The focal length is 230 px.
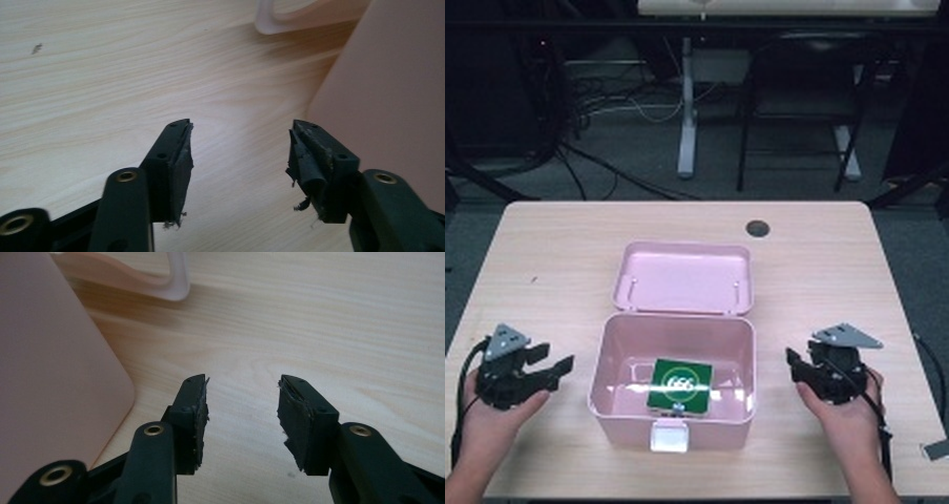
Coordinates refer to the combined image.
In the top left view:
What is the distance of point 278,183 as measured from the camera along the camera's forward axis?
15.7 centimetres

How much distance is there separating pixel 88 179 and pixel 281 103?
0.514 ft

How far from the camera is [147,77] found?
202mm

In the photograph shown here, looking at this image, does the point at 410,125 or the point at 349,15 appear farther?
the point at 349,15

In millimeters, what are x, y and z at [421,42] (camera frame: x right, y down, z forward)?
(83, -34, 93)

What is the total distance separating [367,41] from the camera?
0.382 feet

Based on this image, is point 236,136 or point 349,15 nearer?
point 236,136

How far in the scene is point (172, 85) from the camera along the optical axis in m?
0.20

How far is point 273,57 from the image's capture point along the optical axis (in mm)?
233

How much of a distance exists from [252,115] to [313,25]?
13.3 cm

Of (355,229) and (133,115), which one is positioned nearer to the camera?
(355,229)

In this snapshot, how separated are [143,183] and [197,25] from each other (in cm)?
22.6

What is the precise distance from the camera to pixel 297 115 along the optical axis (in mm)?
192

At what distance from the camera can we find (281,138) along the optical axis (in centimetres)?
17.8

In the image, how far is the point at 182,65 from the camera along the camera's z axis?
21.4 centimetres

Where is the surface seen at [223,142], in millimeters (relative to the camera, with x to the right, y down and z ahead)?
(1, 13, 171)

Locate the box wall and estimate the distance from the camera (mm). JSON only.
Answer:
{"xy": [389, 105], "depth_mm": 115}

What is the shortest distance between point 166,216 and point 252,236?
81 millimetres
